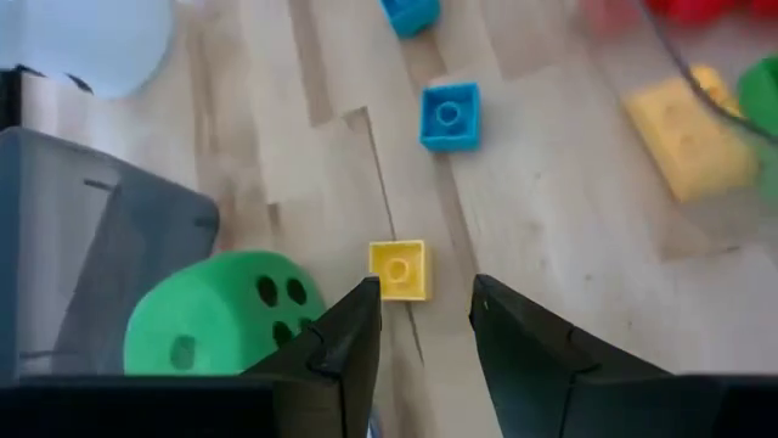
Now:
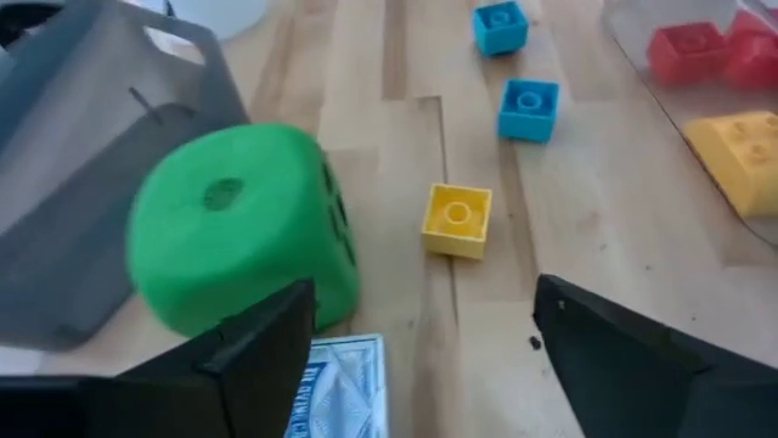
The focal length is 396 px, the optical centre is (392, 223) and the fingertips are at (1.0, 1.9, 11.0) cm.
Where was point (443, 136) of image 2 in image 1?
[377, 158]
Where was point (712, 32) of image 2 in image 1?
out of view
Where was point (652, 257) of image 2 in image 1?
[592, 265]
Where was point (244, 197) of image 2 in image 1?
[201, 356]
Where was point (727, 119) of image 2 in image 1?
[659, 100]
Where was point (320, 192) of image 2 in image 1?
[262, 316]
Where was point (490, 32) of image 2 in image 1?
[398, 17]
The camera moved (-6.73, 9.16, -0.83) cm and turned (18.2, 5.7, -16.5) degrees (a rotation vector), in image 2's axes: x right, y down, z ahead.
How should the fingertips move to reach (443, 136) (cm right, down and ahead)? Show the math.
In image 1: (377, 158)
Lens distortion: small
With the camera's turn undone = (377, 158) rotated by (-18.2, -5.7, 16.5) degrees = (339, 276)
Disparity in y = 276 - 136 = 140 px
Pixels from centre = 276 - 223 = 53 px
Depth = (focal length * move down - pixels from centre * move ahead) / disparity = (396 * 9.16 - 53 * (-0.83)) / 140 = (3627.36 - (-43.99)) / 140 = 3671.35 / 140 = 26.2 cm
Right of the camera = (x - centre x) * depth / focal length = (443 - 392) * 26.2 / 396 = 3.4 cm
Down from the camera = (y - centre y) * depth / focal length = (136 - 223) * 26.2 / 396 = -5.8 cm
Offset = (right, down, depth) - fingertips = (3.4, -5.8, 26.2) - (1.0, 1.9, 11.0) = (2.4, -7.7, 15.2) cm
Is that point where the fingertips would close? no
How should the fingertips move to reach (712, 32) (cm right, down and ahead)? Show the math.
In image 1: out of view, so can't triangulate
Depth by eye ~ 24.0 cm
Right of the camera ~ 19.7 cm
Down from the camera ~ -11.7 cm
Offset = (right, down, depth) - fingertips = (19.7, -11.7, 24.0) - (1.0, 1.9, 11.0) = (18.7, -13.6, 13.0) cm
Is that point where the fingertips would close? no
